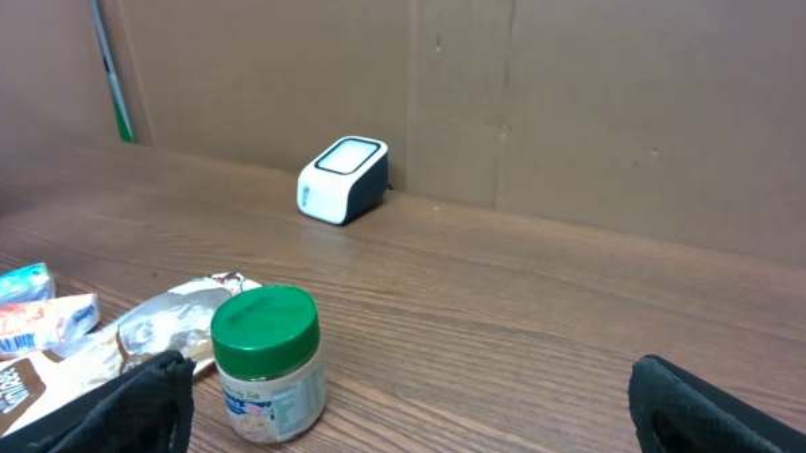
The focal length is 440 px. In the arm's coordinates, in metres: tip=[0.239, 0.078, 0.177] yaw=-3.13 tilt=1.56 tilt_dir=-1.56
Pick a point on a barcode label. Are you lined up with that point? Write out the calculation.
Barcode label: at (23, 343)
Where the gripper would land if lowered straight down: below the picture
Error right in the picture ~ -0.307 m
Error up in the picture ~ 0.191 m
Picture right, in the arm's axes = (cos(yaw), sin(yaw)) = (cos(-3.13), sin(-3.13)) = (-1.000, -0.012)
Picture up, in the arm's axes = (-sin(yaw), cos(yaw)) = (0.012, -1.000)
Move = error right * picture right + error up * picture up = -0.307 * (-1.000, -0.012) + 0.191 * (0.012, -1.000) = (0.309, -0.187) m
New position = tip + move = (0.239, 0.078) + (0.309, -0.187) = (0.548, -0.109) m
Length of the move = sqrt(0.309**2 + (-0.187)**2) = 0.361 m
Lined up (within 0.02 m)? 0.361 >= 0.02, so no
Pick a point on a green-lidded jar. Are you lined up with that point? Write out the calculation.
Green-lidded jar: at (266, 330)
Where the gripper would land if lowered straight down: below the picture
Error right in the picture ~ -0.091 m
Error up in the picture ~ 0.138 m
Picture right, in the arm's axes = (cos(yaw), sin(yaw)) = (cos(-3.13), sin(-3.13)) = (-1.000, -0.012)
Picture up, in the arm's axes = (-sin(yaw), cos(yaw)) = (0.012, -1.000)
Move = error right * picture right + error up * picture up = -0.091 * (-1.000, -0.012) + 0.138 * (0.012, -1.000) = (0.093, -0.137) m
New position = tip + move = (0.239, 0.078) + (0.093, -0.137) = (0.332, -0.059) m
Length of the move = sqrt(0.093**2 + (-0.137)**2) = 0.166 m
Lined up (within 0.02 m)? 0.166 >= 0.02, so no
